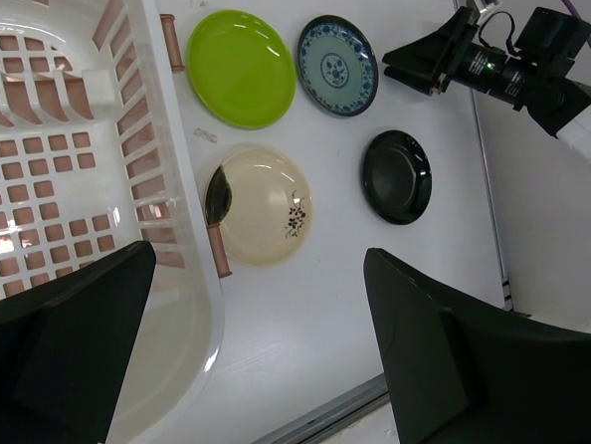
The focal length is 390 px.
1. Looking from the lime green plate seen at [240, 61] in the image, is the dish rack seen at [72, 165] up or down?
down
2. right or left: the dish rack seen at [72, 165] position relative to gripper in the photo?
left
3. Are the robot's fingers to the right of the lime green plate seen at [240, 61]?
Yes.
